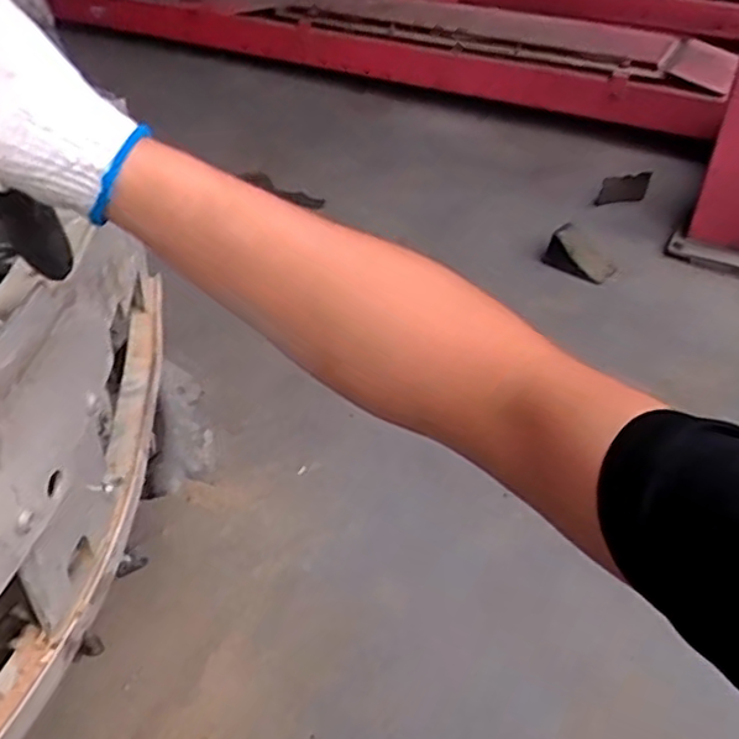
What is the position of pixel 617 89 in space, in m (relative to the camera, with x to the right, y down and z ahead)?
(0.753, -0.851, 2.297)

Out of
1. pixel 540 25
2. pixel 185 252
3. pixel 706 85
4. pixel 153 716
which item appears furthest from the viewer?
pixel 540 25

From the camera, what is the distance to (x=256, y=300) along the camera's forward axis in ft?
1.247

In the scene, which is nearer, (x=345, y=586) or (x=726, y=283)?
(x=345, y=586)

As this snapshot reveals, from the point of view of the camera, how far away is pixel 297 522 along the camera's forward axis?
117.2 centimetres

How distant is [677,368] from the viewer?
165.5 centimetres

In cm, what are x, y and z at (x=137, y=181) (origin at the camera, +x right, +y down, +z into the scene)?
(-10.6, -8.6, 34.5)

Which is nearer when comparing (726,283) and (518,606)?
(518,606)

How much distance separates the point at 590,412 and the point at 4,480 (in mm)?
328

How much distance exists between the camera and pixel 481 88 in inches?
100.68

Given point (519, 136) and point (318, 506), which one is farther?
point (519, 136)

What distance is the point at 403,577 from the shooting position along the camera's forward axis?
1.081m

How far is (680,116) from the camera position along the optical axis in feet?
7.892

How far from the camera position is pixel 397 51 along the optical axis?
8.498 feet

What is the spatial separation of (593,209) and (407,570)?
1.346 metres

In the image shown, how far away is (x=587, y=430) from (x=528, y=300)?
140.5 cm

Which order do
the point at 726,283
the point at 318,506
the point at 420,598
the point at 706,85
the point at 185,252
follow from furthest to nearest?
the point at 706,85 > the point at 726,283 > the point at 318,506 > the point at 420,598 > the point at 185,252

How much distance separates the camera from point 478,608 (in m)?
1.037

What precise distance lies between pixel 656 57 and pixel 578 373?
2457 mm

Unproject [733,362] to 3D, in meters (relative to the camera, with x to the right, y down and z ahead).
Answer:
(0.792, -0.015, 1.644)

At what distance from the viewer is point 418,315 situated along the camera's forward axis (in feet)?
1.255

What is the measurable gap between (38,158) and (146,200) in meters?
0.048

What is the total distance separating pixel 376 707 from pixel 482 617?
0.185m
